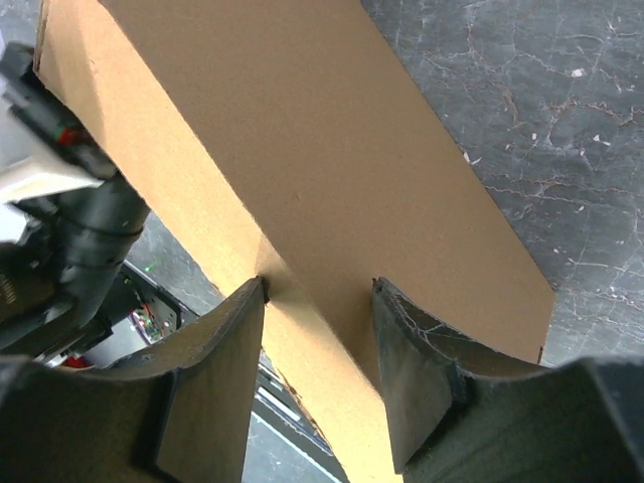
<question>Give the 3D distance separating the spot at 628,349 and the spot at 283,448. In mm, please. Leave out the unit.</question>
<answer>491</answer>
<question>distance from camera to the spot at 283,448 (mm)? Leave out the unit.</question>
<answer>597</answer>
<question>the depth at the spot at 628,349 (mm)? Leave out the unit.</question>
<answer>263</answer>
<question>From the camera, how far is the spot at 53,290 (mm)? Leave out the unit.</question>
<answer>214</answer>
<question>The spot at 148,378 — depth (mm)? Leave out the unit.</question>
<answer>50</answer>
<question>The spot at 406,326 or the spot at 410,284, which one's closer?</question>
<answer>spot at 406,326</answer>
